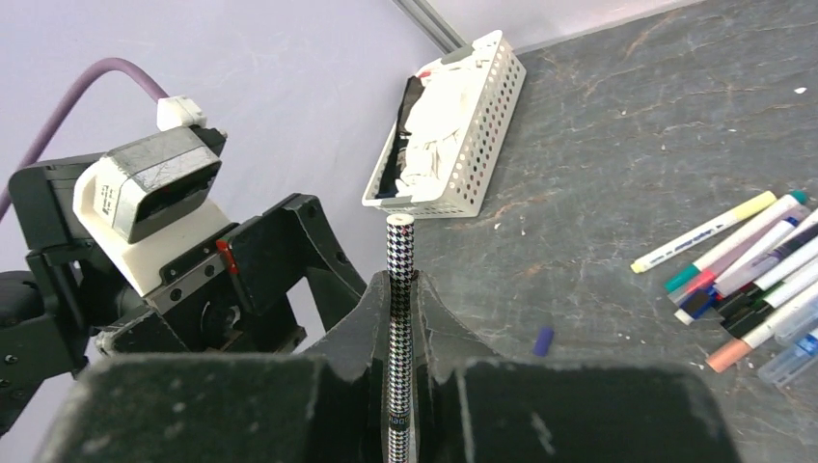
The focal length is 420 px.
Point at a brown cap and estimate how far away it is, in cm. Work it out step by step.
Location: (737, 347)
Opposite edges: (712, 367), (745, 342)
Size in the image = sqrt((745 - 712)^2 + (367 - 342)^2) = 41 px
Actual size ≈ 3.0 cm
Depth = focal length * actual size / size in the image = 420 * 3.0 / 41 = 30.7 cm
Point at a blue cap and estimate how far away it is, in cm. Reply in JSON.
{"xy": [686, 275], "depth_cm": 35.9}
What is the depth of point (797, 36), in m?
0.39
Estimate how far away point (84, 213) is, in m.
0.18
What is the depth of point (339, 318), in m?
0.26
